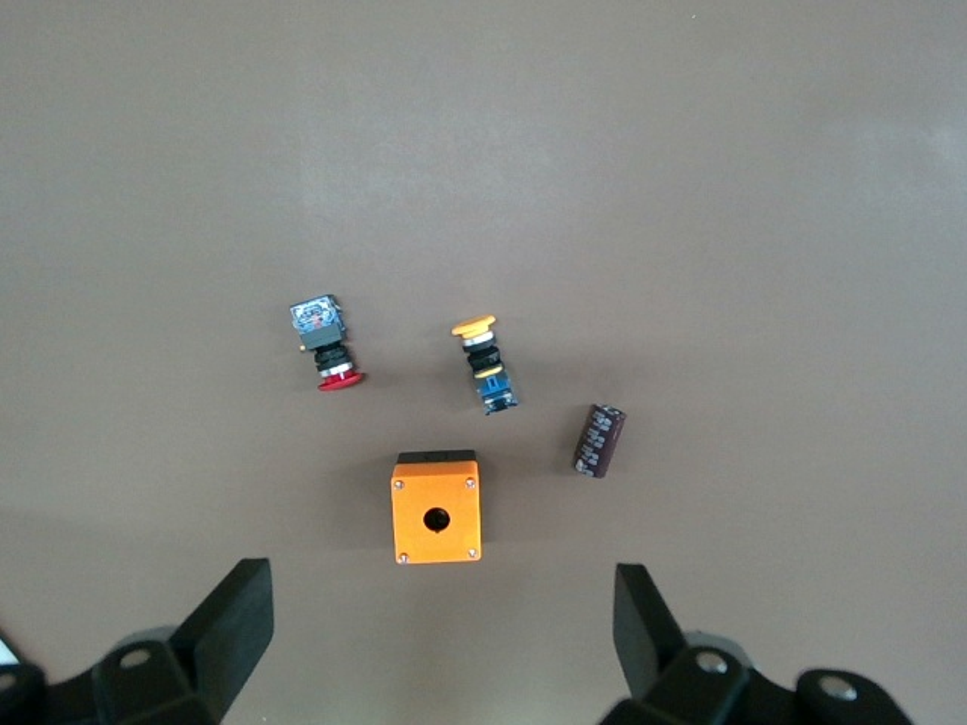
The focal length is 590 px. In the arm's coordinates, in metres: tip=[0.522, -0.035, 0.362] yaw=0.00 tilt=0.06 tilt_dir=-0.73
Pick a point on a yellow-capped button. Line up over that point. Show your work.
Yellow-capped button: pixel (487, 367)
Going straight down, the gripper lands at: (452, 368)
Offset right in the picture: about 0.029 m
Offset up in the picture: about 0.004 m
Picture right, in the arm's axes = (cos(yaw), sin(yaw)) = (cos(0.00), sin(0.00)) = (1.000, 0.000)
Picture up, in the arm's axes = (-sin(yaw), cos(yaw)) = (0.000, 1.000)
Move = offset right * picture right + offset up * picture up = 0.029 * (1.000, 0.000) + 0.004 * (0.000, 1.000) = (0.029, 0.004) m
Target = tip + move = (0.522, -0.035) + (0.029, 0.004) = (0.551, -0.031) m
Distance to move = sqrt(0.029^2 + 0.004^2) = 0.029 m
Already lined up (within 0.02 m)? 0.029 >= 0.02, so no
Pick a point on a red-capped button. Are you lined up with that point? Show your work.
Red-capped button: pixel (325, 348)
Going straight down, the gripper lands at: (452, 368)
Offset right in the picture: about -0.107 m
Offset up in the picture: about 0.023 m
Picture right, in the arm's axes = (cos(yaw), sin(yaw)) = (cos(0.00), sin(0.00)) = (1.000, 0.000)
Picture up, in the arm's axes = (-sin(yaw), cos(yaw)) = (0.000, 1.000)
Move = offset right * picture right + offset up * picture up = -0.107 * (1.000, 0.000) + 0.023 * (0.000, 1.000) = (-0.107, 0.023) m
Target = tip + move = (0.522, -0.035) + (-0.107, 0.023) = (0.415, -0.012) m
Distance to move = sqrt((-0.107)^2 + 0.023^2) = 0.109 m
Lined up (within 0.02 m)? 0.109 >= 0.02, so no
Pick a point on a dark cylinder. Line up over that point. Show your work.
Dark cylinder: pixel (600, 438)
Going straight down, the gripper lands at: (452, 368)
Offset right in the picture: about 0.129 m
Offset up in the picture: about -0.063 m
Picture right, in the arm's axes = (cos(yaw), sin(yaw)) = (cos(0.00), sin(0.00)) = (1.000, 0.000)
Picture up, in the arm's axes = (-sin(yaw), cos(yaw)) = (0.000, 1.000)
Move = offset right * picture right + offset up * picture up = 0.129 * (1.000, 0.000) + (-0.063) * (0.000, 1.000) = (0.129, -0.063) m
Target = tip + move = (0.522, -0.035) + (0.129, -0.063) = (0.651, -0.098) m
Distance to move = sqrt(0.129^2 + (-0.063)^2) = 0.144 m
Already lined up (within 0.02 m)? 0.144 >= 0.02, so no
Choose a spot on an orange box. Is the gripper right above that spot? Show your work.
Orange box: pixel (435, 509)
Going straight down, the gripper lands at: (452, 368)
Offset right in the picture: about -0.018 m
Offset up in the picture: about -0.118 m
Picture right, in the arm's axes = (cos(yaw), sin(yaw)) = (cos(0.00), sin(0.00)) = (1.000, 0.000)
Picture up, in the arm's axes = (-sin(yaw), cos(yaw)) = (0.000, 1.000)
Move = offset right * picture right + offset up * picture up = -0.018 * (1.000, 0.000) + (-0.118) * (0.000, 1.000) = (-0.018, -0.118) m
Target = tip + move = (0.522, -0.035) + (-0.018, -0.118) = (0.504, -0.153) m
Distance to move = sqrt((-0.018)^2 + (-0.118)^2) = 0.119 m
Lined up (within 0.02 m)? 0.119 >= 0.02, so no
